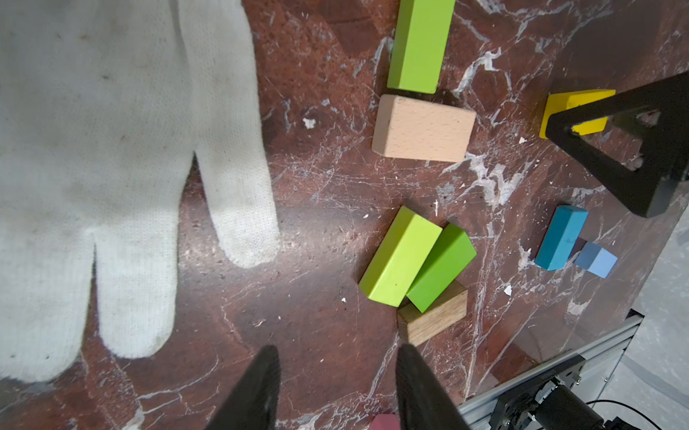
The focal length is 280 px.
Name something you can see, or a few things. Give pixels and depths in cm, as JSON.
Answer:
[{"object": "white glove", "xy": [72, 127], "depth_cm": 9.4}]

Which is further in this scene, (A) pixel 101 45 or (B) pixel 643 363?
(B) pixel 643 363

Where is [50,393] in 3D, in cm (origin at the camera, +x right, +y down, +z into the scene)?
(-14.0, 7.9, 13.1)

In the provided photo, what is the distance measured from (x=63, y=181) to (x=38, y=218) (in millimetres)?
16

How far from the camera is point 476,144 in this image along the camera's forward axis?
0.636 feet

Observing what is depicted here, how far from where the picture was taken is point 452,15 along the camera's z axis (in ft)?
0.49

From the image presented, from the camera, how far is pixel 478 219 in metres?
0.23

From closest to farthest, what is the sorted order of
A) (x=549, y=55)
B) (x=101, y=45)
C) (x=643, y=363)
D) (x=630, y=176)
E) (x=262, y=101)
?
(x=101, y=45)
(x=262, y=101)
(x=630, y=176)
(x=549, y=55)
(x=643, y=363)

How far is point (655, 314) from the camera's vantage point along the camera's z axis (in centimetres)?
54.9

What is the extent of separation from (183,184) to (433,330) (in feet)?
0.67

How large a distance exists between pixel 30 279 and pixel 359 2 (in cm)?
17.6

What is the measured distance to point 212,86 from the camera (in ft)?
0.34

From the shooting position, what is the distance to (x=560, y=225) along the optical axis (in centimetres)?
26.9

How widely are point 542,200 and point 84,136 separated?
31.8 centimetres

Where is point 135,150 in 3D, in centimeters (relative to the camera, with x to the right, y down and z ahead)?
(-8.1, -2.4, 10.5)

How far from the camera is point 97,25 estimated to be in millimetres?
87

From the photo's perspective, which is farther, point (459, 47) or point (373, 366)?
point (373, 366)

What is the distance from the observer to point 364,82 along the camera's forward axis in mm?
142
